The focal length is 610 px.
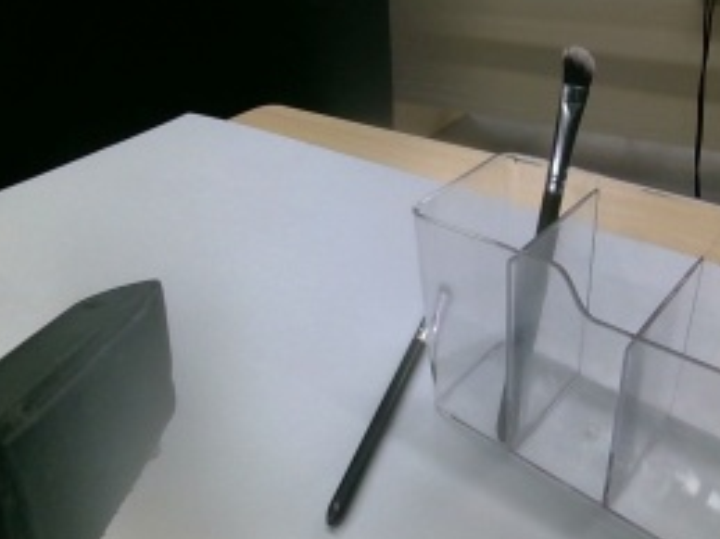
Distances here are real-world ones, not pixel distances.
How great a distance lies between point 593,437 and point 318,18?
1.137m

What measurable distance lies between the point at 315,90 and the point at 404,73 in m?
0.612

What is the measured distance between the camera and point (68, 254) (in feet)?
1.412

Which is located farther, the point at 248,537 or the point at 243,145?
the point at 243,145

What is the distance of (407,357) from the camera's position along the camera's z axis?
293 millimetres

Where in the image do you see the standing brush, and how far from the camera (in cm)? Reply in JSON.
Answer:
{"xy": [557, 151], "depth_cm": 22.4}

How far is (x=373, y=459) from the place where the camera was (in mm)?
252

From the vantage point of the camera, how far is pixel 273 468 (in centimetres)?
25.6

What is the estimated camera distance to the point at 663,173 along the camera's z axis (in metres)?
1.578

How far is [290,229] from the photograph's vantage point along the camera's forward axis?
41.8 cm

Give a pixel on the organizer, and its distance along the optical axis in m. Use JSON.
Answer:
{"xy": [632, 348], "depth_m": 0.171}

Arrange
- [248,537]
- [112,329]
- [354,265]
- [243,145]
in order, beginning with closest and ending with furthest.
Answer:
[112,329]
[248,537]
[354,265]
[243,145]

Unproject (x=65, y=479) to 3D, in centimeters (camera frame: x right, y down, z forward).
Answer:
(-3.1, 2.2, 6.6)

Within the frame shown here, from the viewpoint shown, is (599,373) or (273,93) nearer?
(599,373)

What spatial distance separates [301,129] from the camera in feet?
2.071

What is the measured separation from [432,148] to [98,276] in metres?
0.299

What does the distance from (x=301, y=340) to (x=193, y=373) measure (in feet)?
0.186

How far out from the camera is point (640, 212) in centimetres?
21.1

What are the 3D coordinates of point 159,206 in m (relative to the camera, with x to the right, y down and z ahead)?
(-0.153, -0.048, 0.474)
